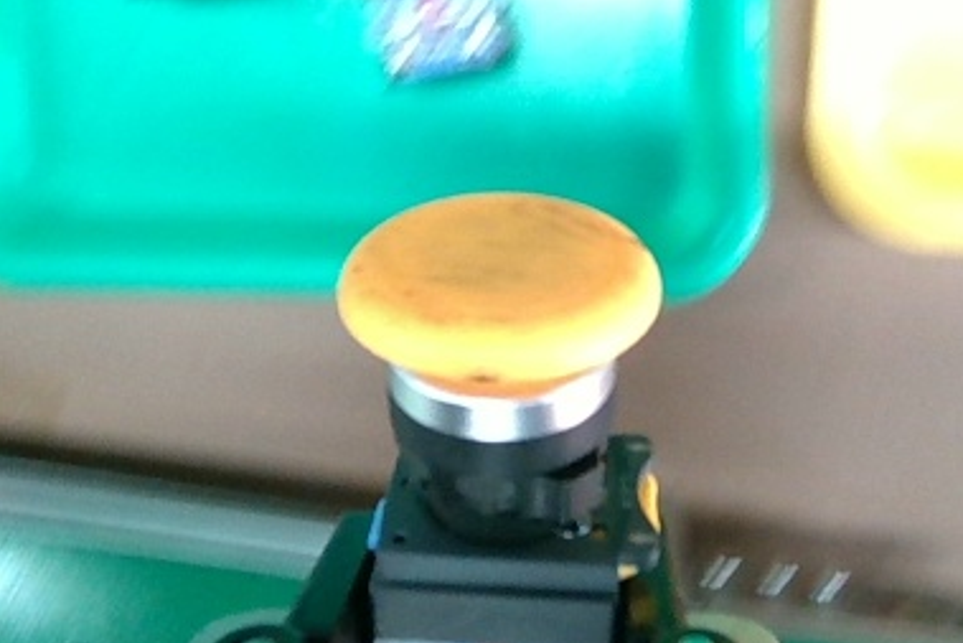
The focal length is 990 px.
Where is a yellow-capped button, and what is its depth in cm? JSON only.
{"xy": [491, 291], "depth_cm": 12.5}
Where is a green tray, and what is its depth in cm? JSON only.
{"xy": [113, 135], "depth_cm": 31.0}
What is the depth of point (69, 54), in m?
0.31
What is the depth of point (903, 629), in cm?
25.3
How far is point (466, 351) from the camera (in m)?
0.12
